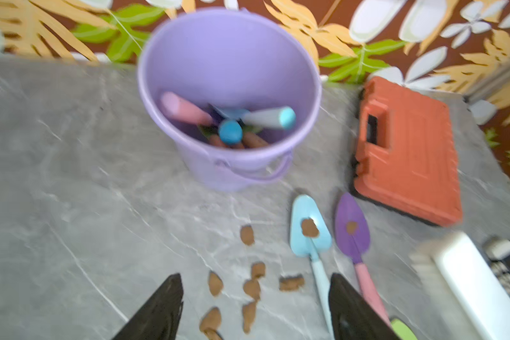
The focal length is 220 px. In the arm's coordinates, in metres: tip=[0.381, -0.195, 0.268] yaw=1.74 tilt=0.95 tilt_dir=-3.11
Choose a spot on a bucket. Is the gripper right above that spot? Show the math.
Bucket: pixel (230, 52)
Where the gripper would land: (221, 285)
Offset right in the image ≈ -0.014 m, ignoring height (the point only appears right of the landing spot because of the viewpoint)
Offset up in the image ≈ 0.285 m
Image right, in the arm's axes = (cos(yaw), sin(yaw)) = (cos(1.74), sin(1.74)) = (-0.168, 0.986)
Image up, in the arm's axes = (-sin(yaw), cos(yaw)) = (-0.986, -0.168)
Move = offset right · image right + offset up · image up = -0.014 · (-0.168, 0.986) + 0.285 · (-0.986, -0.168) = (-0.279, -0.062) m
Goal = tip + move = (0.381, -0.195) + (-0.279, -0.062) = (0.102, -0.257) m
Length of the move = √((-0.279)² + (-0.062)²) = 0.286 m
Lined up (within 0.02 m)? 0.286 ≥ 0.02, so no
